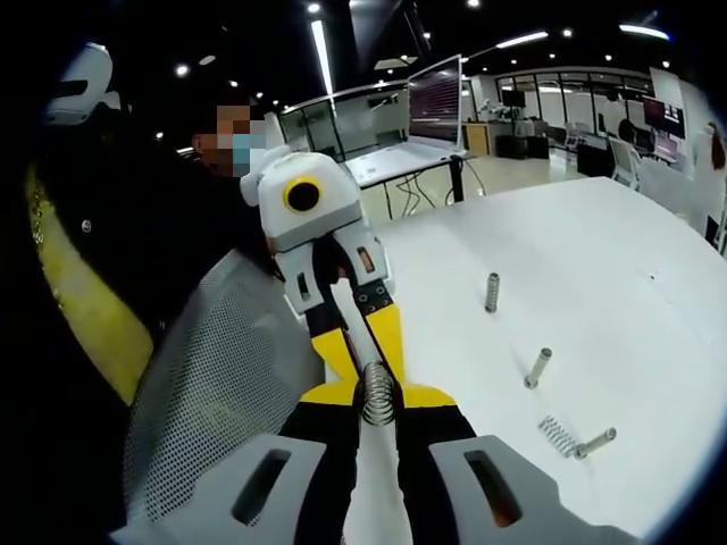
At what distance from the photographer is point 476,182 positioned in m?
2.994

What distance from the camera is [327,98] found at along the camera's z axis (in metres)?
4.416

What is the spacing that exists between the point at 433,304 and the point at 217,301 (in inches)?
11.11

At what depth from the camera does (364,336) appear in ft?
1.051

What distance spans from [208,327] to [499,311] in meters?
0.351

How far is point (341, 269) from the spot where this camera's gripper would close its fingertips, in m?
0.106

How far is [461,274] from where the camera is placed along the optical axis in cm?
37.2

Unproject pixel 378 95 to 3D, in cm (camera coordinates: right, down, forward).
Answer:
(12.3, -426.9, 448.6)

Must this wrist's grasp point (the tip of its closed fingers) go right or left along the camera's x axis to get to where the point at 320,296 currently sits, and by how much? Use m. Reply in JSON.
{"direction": "left", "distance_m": 0.040}

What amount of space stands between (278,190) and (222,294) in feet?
0.574

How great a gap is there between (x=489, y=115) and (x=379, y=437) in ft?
19.061

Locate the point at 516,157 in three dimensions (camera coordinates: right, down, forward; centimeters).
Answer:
(286.3, -241.2, 377.2)

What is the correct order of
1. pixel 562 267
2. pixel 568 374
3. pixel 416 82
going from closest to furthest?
pixel 568 374
pixel 562 267
pixel 416 82

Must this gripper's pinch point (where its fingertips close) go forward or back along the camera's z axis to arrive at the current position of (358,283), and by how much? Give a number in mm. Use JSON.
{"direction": "forward", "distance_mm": 42}

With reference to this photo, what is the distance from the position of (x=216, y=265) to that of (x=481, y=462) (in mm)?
307

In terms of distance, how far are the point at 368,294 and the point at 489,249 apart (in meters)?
0.330

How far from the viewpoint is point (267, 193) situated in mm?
134

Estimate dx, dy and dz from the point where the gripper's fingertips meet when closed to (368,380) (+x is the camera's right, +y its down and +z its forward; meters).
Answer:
(-0.007, -0.003, 0.001)

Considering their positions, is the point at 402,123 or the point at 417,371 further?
the point at 402,123

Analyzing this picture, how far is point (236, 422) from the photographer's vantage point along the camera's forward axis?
165mm

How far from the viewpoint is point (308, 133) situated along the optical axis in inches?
196.06

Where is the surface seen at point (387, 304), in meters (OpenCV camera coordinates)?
(0.009, 0.018, 0.158)

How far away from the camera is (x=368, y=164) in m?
0.598

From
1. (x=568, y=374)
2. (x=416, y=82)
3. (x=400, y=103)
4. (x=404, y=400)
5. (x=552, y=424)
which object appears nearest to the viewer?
(x=404, y=400)

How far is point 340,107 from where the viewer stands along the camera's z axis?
182.44 inches

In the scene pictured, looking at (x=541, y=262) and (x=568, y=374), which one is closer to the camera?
(x=568, y=374)

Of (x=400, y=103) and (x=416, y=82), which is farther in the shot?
(x=400, y=103)
